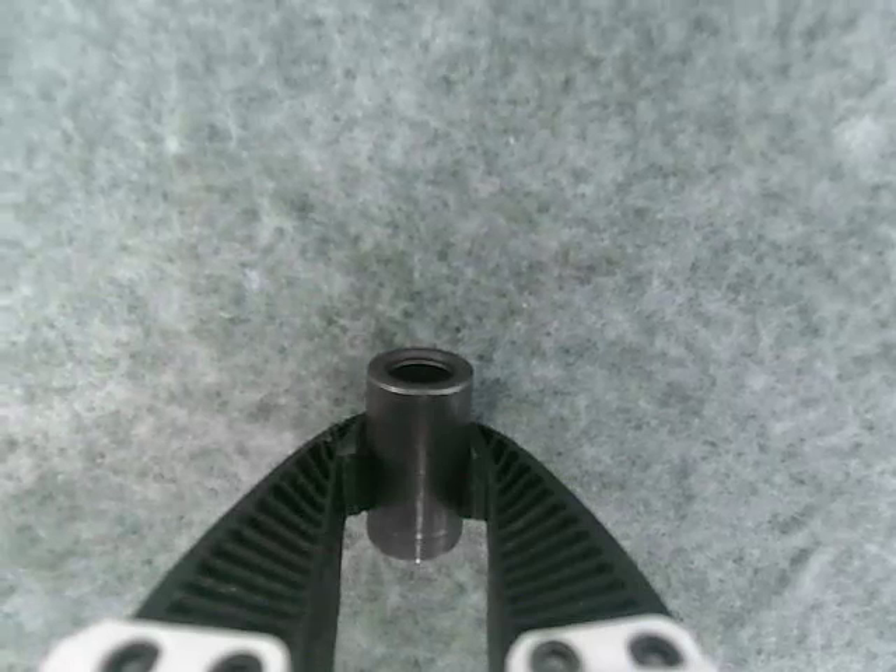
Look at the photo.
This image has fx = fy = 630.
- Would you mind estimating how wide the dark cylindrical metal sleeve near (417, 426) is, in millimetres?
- approximately 17 mm
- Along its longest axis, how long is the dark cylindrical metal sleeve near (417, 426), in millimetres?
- approximately 39 mm
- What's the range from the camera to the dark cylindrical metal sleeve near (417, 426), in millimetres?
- approximately 107 mm
